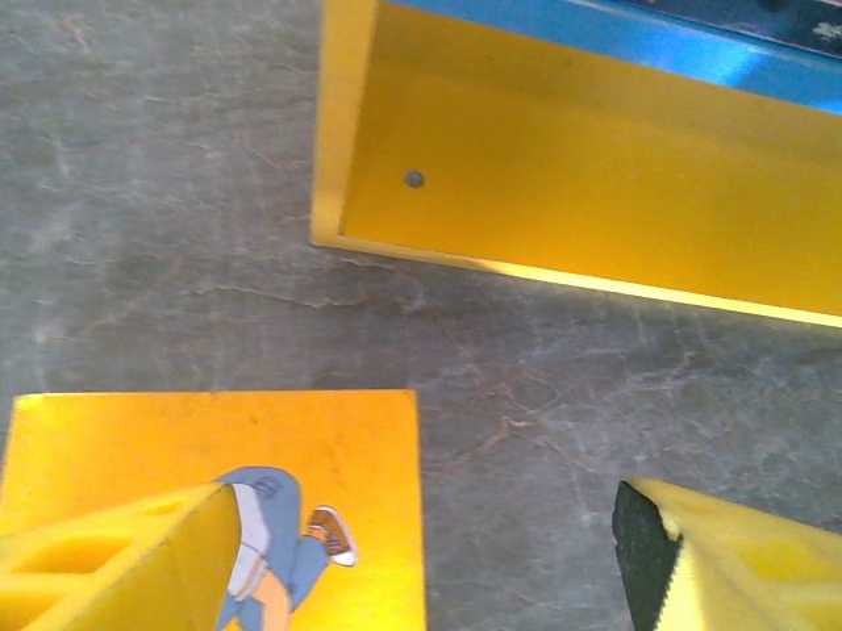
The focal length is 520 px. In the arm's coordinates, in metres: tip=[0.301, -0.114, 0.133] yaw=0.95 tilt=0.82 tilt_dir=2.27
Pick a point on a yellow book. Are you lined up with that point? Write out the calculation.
Yellow book: pixel (317, 466)
Where the gripper would land if lowered vertically: (350, 502)
Error right in the image ≈ -0.013 m
Error up in the image ≈ 0.013 m
Image right, in the arm's axes = (cos(yaw), sin(yaw)) = (cos(0.95), sin(0.95)) = (0.582, 0.813)
Image up, in the arm's axes = (-sin(yaw), cos(yaw)) = (-0.813, 0.582)
Move = error right × image right + error up × image up = -0.013 × (0.582, 0.813) + 0.013 × (-0.813, 0.582) = (-0.018, -0.003) m
Target = tip + move = (0.301, -0.114) + (-0.018, -0.003) = (0.283, -0.117) m
Distance to move = √((-0.018)² + (-0.003)²) = 0.018 m
Lined up (within 0.02 m)? 0.018 < 0.02, so yes
